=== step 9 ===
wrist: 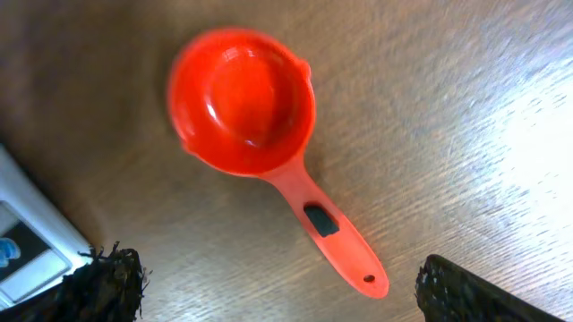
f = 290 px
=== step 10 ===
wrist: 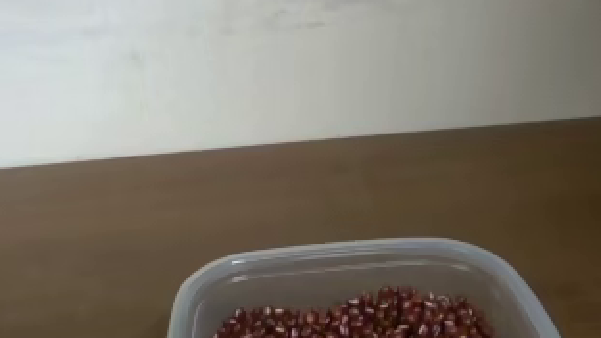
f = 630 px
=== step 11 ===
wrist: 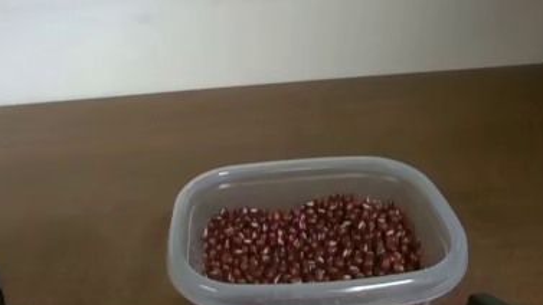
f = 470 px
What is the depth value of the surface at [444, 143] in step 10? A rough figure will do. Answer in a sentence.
The surface at [444, 143] in step 10 lies at roughly 62cm from the camera.
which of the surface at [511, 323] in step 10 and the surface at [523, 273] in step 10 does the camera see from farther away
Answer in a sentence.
Between the surface at [511, 323] in step 10 and the surface at [523, 273] in step 10, the greater distance from the camera belongs to the surface at [523, 273] in step 10.
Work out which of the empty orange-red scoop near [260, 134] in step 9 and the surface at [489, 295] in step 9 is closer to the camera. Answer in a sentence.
Checking the empty orange-red scoop near [260, 134] in step 9 against the surface at [489, 295] in step 9, the one with less depth is the surface at [489, 295] in step 9.
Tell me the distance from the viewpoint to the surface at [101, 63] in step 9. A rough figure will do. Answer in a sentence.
Measured from the camera, the surface at [101, 63] in step 9 is 15cm away.
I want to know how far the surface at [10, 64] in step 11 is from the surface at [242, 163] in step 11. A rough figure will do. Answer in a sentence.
Going straight from the surface at [10, 64] in step 11 to the surface at [242, 163] in step 11 covers 35cm.
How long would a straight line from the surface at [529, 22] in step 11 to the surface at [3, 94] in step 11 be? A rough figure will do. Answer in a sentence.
In the real scene, the surface at [529, 22] in step 11 and the surface at [3, 94] in step 11 are separated by 70cm, point to point.
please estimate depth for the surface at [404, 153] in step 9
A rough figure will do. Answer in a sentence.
The surface at [404, 153] in step 9 appears at a camera distance of 14cm.
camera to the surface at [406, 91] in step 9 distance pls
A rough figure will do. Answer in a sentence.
The camera is separated from the surface at [406, 91] in step 9 by 13cm.
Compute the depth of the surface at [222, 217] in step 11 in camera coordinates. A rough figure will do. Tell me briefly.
The depth of the surface at [222, 217] in step 11 is 31cm.
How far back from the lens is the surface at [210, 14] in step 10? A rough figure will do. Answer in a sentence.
In camera coordinates, the surface at [210, 14] in step 10 has a depth of 57cm.
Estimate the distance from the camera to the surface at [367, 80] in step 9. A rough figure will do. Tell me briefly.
The surface at [367, 80] in step 9 sits 13cm from the camera.
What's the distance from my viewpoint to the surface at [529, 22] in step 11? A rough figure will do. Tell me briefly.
The surface at [529, 22] in step 11 sits 63cm from the camera.
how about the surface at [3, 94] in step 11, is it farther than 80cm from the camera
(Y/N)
N
